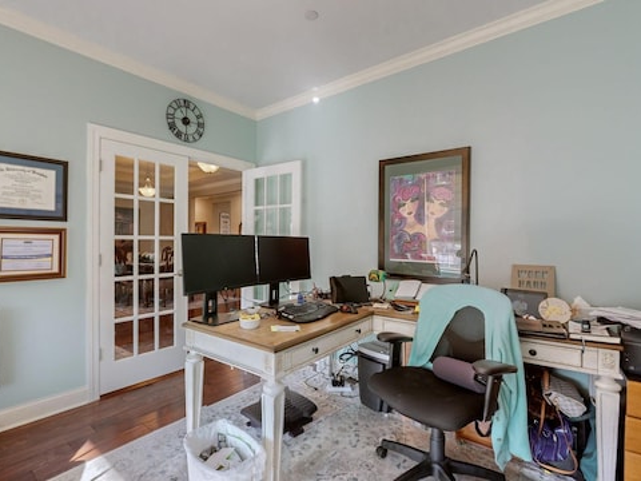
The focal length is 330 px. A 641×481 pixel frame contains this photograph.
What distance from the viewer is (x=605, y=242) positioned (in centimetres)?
207

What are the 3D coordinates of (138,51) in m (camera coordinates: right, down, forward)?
(-1.45, -1.49, 2.46)

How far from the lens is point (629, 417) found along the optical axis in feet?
5.37

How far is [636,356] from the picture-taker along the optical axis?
1.67 metres

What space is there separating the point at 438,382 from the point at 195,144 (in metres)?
2.84

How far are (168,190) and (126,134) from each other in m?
0.57

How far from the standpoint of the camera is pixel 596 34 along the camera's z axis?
209 centimetres

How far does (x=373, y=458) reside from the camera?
1885 millimetres

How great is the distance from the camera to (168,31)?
2232mm

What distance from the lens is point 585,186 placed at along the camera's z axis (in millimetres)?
2127

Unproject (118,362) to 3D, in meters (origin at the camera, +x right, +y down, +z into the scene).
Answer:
(-1.68, 1.01, 2.56)

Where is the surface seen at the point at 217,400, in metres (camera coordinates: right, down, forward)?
(-0.82, 1.25, 2.49)

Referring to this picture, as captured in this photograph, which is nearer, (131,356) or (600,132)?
(600,132)

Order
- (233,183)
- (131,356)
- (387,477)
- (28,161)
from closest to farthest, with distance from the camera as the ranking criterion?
(387,477)
(28,161)
(131,356)
(233,183)

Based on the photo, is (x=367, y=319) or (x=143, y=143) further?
(x=143, y=143)

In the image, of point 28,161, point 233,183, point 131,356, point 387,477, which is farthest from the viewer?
point 233,183

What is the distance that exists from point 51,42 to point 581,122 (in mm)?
3562

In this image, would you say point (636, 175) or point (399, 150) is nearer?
point (636, 175)

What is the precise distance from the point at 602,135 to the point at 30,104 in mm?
3670

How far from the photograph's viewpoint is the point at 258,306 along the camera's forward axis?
7.45 ft

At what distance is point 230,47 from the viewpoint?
245 centimetres

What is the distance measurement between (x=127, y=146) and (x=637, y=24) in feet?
11.4

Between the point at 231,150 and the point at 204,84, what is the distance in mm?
676
